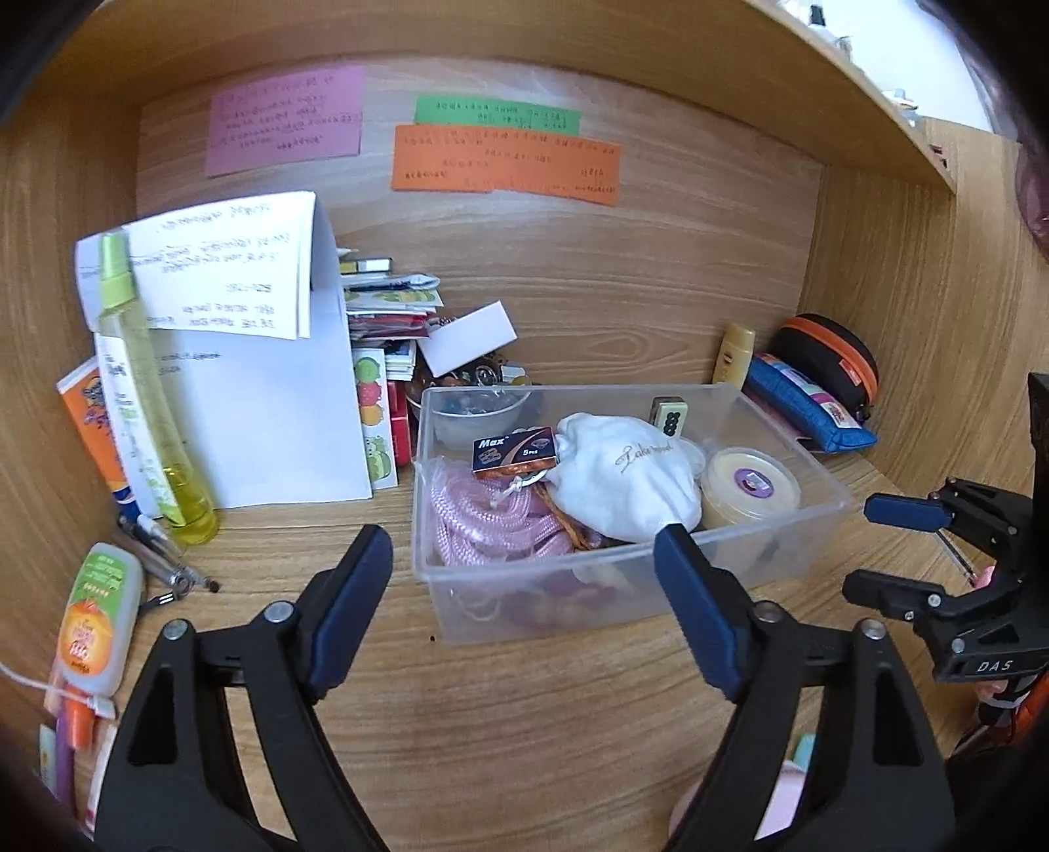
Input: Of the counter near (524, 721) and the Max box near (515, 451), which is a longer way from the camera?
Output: The Max box.
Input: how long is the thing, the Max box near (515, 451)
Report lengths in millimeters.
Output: 46 mm.
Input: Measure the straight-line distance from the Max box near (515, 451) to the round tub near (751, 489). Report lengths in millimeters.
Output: 142 mm.
